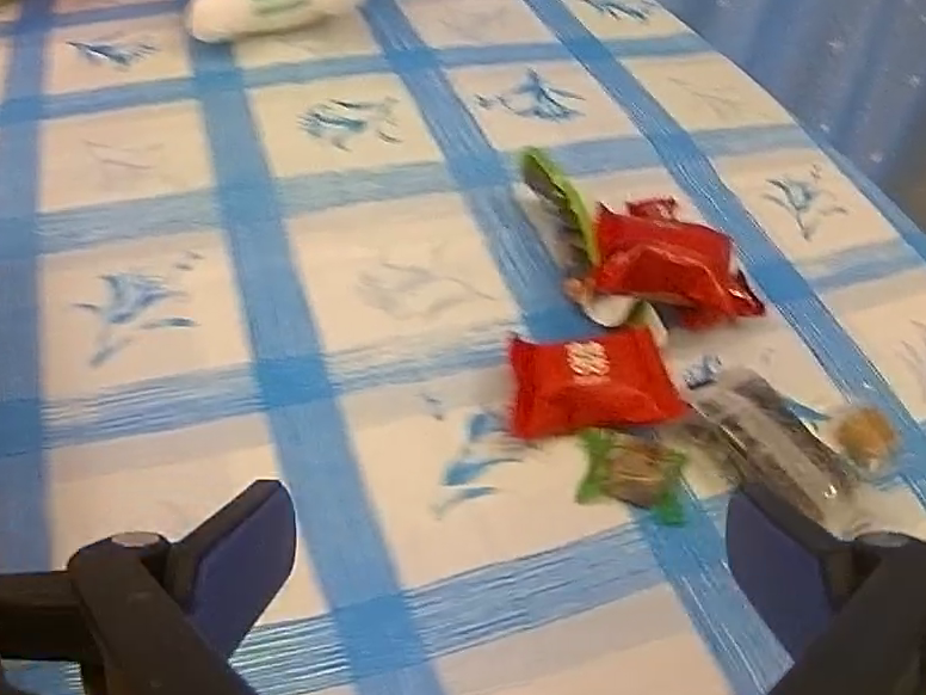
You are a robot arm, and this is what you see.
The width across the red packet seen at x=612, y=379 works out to 3 cm.
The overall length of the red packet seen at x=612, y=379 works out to 6 cm.
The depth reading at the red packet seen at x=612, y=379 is 34 cm.
